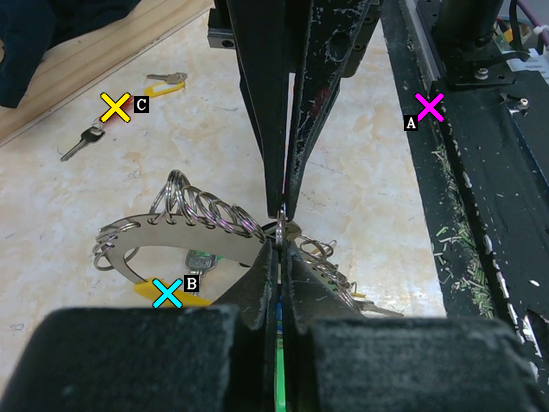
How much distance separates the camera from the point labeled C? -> around 378 millimetres
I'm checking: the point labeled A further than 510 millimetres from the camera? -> no
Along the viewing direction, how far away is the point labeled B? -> around 183 millimetres
